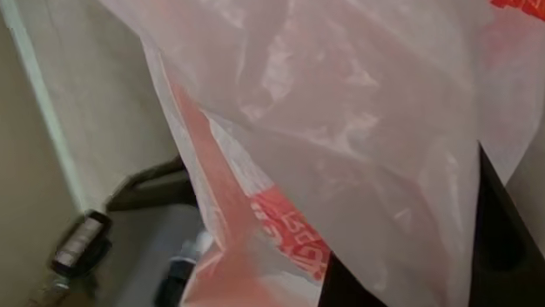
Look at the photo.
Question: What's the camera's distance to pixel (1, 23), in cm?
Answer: About 83.0 centimeters from the camera.

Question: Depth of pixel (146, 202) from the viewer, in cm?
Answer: The camera is 53.4 centimeters from pixel (146, 202).

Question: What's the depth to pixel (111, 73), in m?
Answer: Somewhere near 0.831 meters.

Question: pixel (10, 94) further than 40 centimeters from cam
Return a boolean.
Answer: true

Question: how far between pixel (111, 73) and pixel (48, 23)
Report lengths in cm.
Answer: 10.8 centimeters or so.

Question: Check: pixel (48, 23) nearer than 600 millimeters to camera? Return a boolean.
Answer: false

